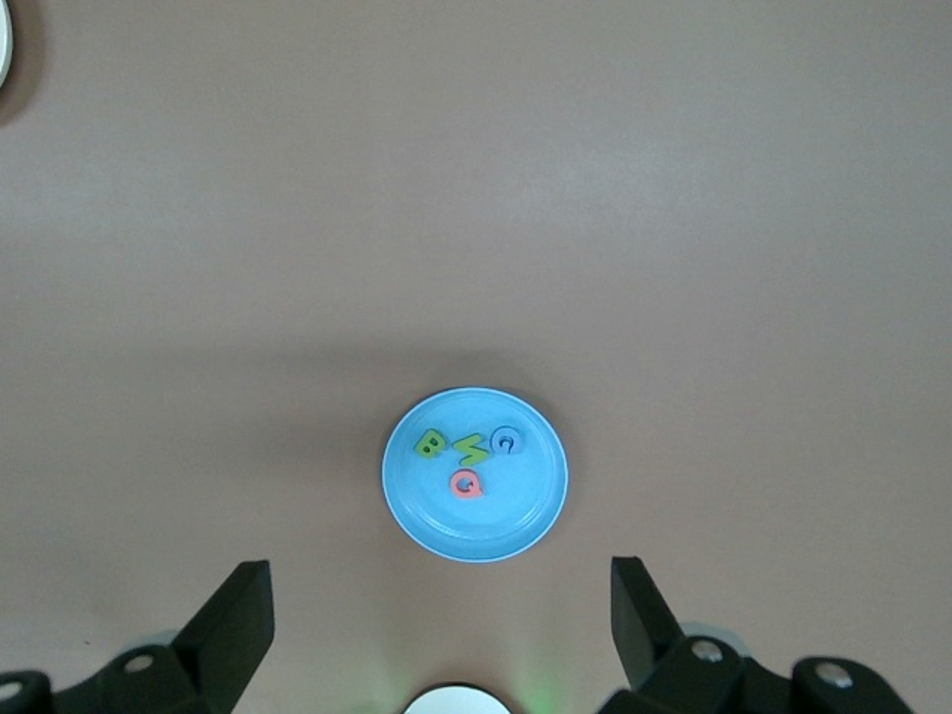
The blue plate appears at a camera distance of 0.624 meters.
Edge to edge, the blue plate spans 0.197 meters.
